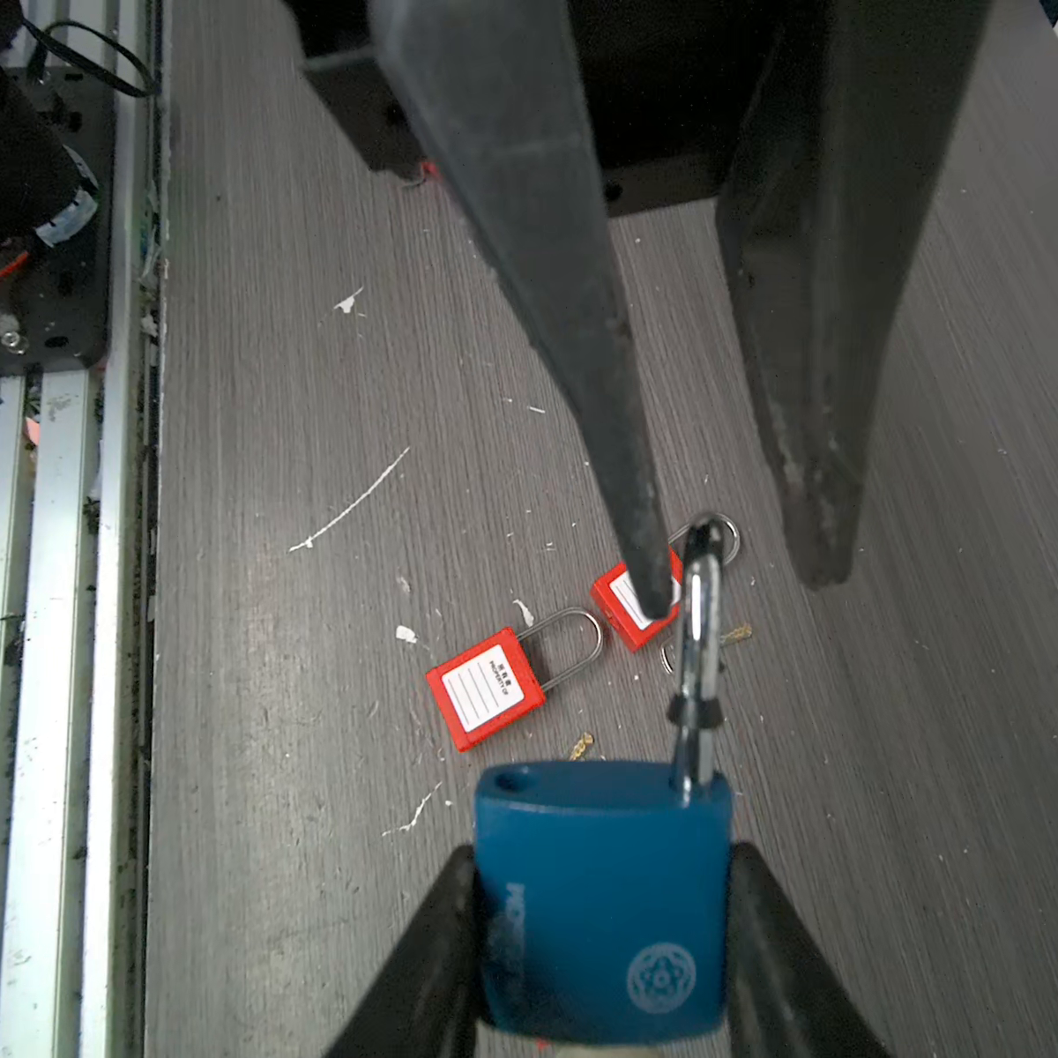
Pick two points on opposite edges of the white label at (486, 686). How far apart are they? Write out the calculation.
Real span ≈ 3.0 cm
Edge pixels: (453, 705), (513, 671)
Apparent span = √((513 − 453)² + (705 − 671)²) = 69 px
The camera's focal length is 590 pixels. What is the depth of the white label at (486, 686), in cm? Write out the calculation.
Distance = focal length × real span ÷ apparent span = 590 × 3.0 ÷ 69 = 25.7 cm
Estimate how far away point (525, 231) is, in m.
0.072
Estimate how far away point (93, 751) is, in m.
0.269
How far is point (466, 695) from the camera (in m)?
0.277
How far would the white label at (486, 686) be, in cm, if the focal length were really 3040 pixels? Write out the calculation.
Distance = focal length × real span ÷ apparent span = 3040 × 3.0 ÷ 69 = 132.2 cm
